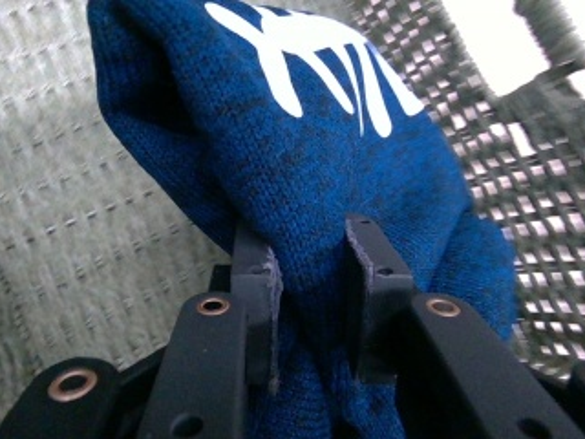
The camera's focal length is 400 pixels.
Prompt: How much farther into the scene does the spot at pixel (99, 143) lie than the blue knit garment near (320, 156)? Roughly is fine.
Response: 0.12 m

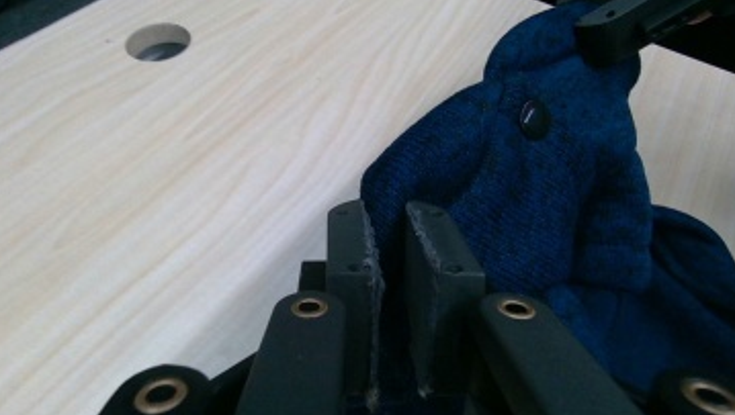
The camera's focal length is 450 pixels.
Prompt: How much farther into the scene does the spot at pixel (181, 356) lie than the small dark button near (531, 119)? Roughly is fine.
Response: 0.06 m

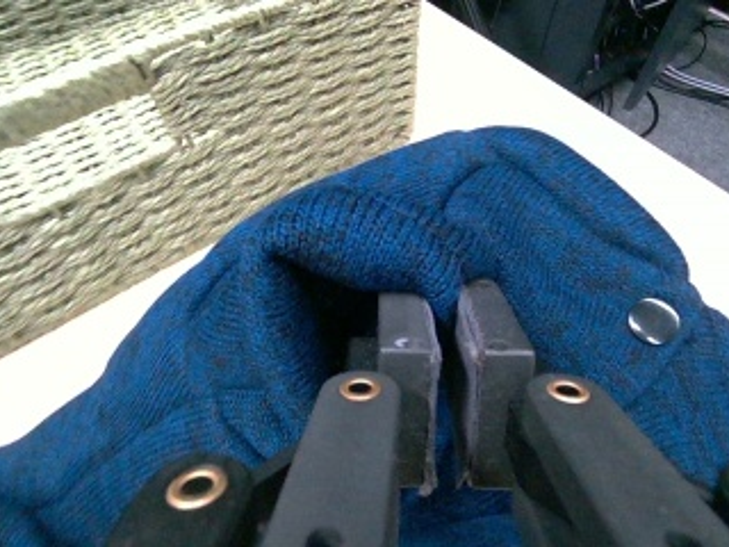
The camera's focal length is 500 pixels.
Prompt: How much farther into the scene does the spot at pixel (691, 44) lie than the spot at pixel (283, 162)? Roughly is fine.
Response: 1.22 m

